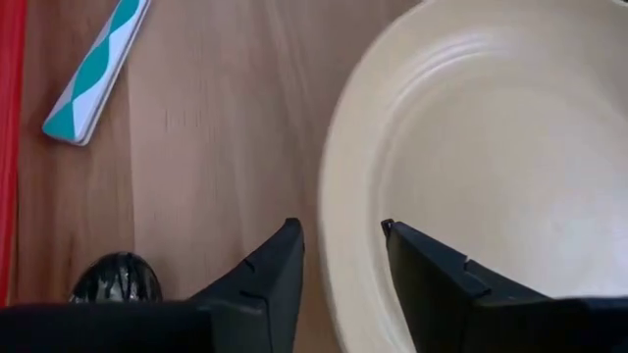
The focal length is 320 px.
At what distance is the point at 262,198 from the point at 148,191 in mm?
49

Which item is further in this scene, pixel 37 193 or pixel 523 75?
pixel 523 75

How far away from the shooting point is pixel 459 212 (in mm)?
161

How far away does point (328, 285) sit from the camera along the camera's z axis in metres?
0.135

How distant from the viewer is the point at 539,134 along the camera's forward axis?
18.5 cm

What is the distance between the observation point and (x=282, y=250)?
81mm

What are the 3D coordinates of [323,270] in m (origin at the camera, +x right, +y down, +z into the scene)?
(0.002, 0.040, 0.137)

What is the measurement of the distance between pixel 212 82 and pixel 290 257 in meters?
0.112

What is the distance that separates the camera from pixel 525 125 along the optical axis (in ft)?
0.606

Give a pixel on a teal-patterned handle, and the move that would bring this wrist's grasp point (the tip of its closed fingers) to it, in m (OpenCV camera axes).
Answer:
(96,71), offset (-0.108, -0.065, 0.029)

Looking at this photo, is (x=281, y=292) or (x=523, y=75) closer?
(x=281, y=292)

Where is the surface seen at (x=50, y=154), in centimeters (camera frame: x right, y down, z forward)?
(-11.4, -1.0, 13.4)

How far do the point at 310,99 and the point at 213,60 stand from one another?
0.173 ft

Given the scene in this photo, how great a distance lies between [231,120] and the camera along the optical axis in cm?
15.3

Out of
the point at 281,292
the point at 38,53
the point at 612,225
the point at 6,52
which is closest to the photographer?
the point at 281,292

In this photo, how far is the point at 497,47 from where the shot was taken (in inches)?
7.64

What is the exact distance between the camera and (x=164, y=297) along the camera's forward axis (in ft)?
0.418
